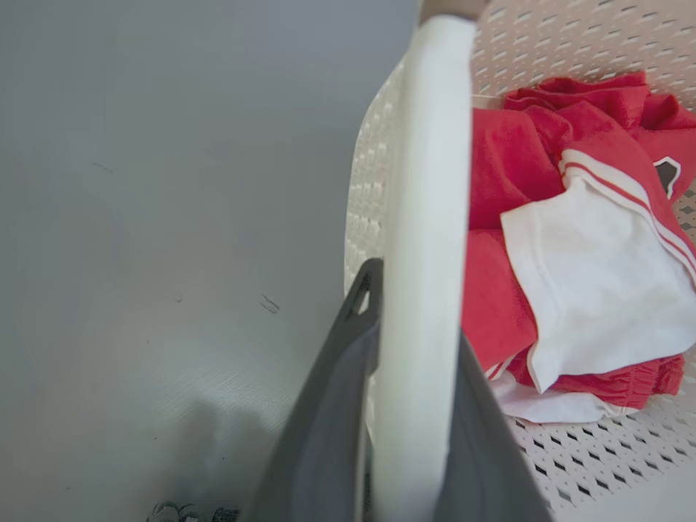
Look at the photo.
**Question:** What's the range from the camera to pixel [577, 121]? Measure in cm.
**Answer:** 16.5

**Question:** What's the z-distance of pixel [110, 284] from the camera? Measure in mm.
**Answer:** 309

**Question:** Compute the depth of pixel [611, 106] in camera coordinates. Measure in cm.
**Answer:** 17.3

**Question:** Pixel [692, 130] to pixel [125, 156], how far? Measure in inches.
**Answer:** 15.1

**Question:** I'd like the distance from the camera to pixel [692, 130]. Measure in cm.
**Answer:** 17.9

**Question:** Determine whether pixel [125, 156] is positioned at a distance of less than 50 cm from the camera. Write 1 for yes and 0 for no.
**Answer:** 1

